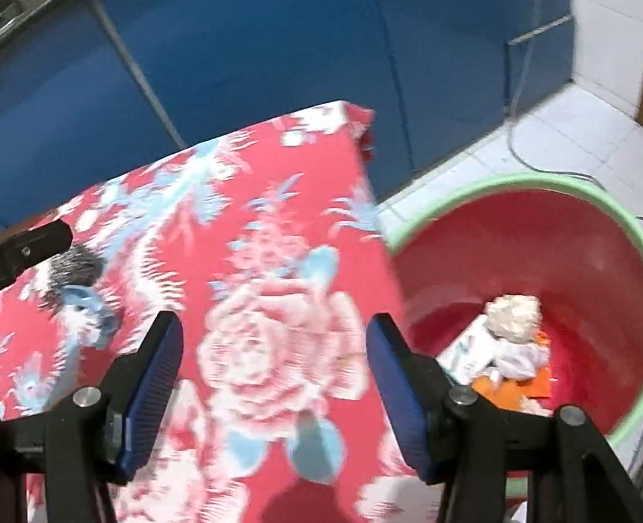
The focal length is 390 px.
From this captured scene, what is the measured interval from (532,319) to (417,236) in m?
0.189

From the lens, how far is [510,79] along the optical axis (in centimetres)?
92.4

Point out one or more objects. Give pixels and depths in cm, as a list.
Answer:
- red bin (564, 256): 32.1 cm

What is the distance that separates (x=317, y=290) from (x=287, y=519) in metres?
0.150

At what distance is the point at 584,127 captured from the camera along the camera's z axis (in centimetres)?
96.8

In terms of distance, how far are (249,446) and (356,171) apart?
0.225 meters

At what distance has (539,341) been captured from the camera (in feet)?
1.369

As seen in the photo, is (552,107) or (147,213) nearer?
(147,213)

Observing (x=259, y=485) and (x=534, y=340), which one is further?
(x=534, y=340)

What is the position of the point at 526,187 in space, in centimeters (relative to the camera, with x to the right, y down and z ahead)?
(17.4, -5.7, 29.2)

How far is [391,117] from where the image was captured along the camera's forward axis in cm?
83.5

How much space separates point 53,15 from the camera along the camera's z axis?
1.277 feet

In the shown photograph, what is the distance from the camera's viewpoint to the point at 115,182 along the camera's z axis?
426mm

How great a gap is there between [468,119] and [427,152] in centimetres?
15.7

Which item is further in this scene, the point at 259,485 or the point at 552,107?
the point at 552,107

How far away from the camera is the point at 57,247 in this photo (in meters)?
0.184

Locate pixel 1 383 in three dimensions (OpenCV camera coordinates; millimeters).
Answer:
(-322, 140, 288)

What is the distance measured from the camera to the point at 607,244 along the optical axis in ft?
0.853
